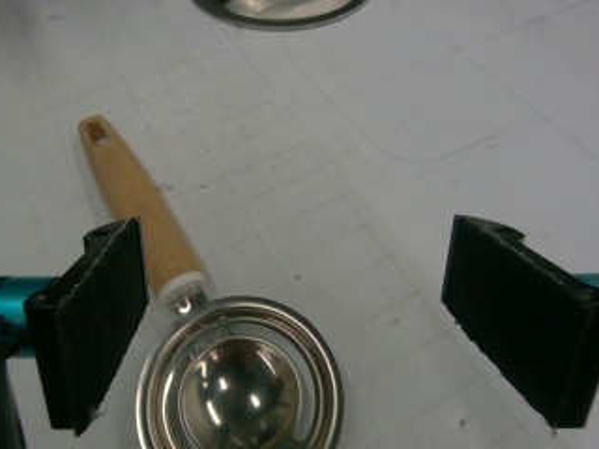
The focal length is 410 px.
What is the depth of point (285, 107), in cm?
23.9
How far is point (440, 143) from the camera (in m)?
0.222
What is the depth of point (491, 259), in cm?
8.4
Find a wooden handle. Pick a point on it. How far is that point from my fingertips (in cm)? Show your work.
Where the fingertips would meet: pixel (284, 247), depth: about 11.2 cm
Wooden handle: pixel (131, 197), depth: about 18.4 cm
Forward = object depth - fingertip depth = 18.4 - 11.2 = 7.2 cm
Right of the fingertips: about -6.3 cm
Down from the fingertips: about -1.9 cm
Total distance = sqrt(forward^2 + right^2 + down^2) = sqrt(7.2^2 + (-6.3)^2 + (-1.9)^2) = 9.8 cm
